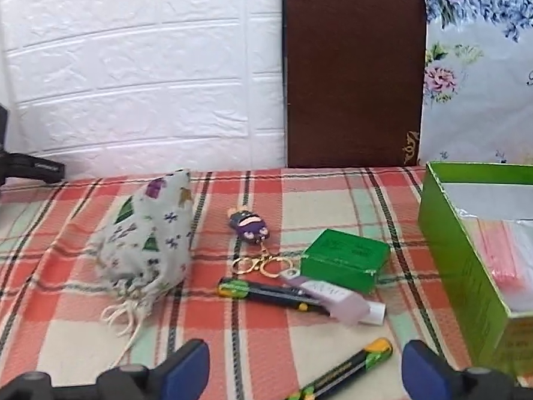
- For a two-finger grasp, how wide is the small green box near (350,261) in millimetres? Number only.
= 60
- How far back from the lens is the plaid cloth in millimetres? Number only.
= 333
